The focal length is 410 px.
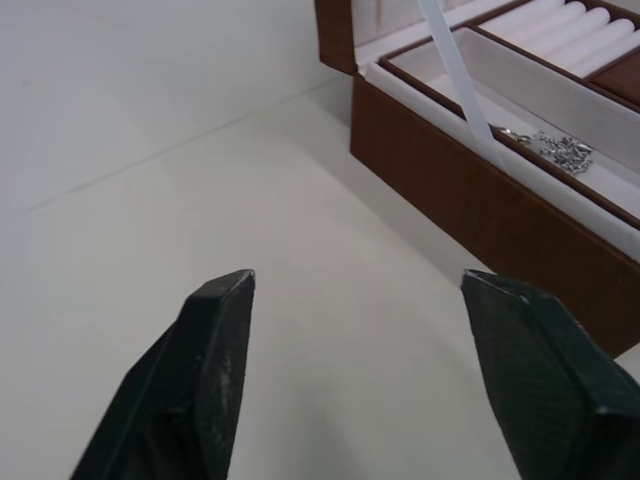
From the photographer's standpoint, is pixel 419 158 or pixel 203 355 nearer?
pixel 203 355

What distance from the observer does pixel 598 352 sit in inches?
2.35

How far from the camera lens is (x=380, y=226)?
0.221m

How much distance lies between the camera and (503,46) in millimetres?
210

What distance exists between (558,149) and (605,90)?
0.104 ft

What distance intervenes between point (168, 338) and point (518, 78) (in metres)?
0.217

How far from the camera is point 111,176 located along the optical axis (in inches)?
9.93

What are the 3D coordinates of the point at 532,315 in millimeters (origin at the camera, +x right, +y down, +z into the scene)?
(35, 12, 67)

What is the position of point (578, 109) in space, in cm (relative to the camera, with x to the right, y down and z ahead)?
(12.3, -6.2, 19.2)

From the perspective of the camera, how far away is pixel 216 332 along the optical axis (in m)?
0.066

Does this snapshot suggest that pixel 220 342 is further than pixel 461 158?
No

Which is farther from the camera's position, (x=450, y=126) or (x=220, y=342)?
(x=450, y=126)

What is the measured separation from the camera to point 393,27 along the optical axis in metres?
0.225

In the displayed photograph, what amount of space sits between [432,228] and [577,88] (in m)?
0.093

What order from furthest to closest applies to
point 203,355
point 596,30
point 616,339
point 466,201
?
point 596,30, point 466,201, point 616,339, point 203,355

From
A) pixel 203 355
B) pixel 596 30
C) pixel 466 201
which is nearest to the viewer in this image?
pixel 203 355

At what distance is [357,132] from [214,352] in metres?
0.187

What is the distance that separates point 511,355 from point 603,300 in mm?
108

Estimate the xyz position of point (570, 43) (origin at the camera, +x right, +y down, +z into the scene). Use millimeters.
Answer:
(136, -106, 220)

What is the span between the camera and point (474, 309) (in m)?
0.091

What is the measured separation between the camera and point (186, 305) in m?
0.071

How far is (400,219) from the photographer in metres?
0.223

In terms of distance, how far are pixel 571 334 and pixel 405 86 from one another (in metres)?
0.153
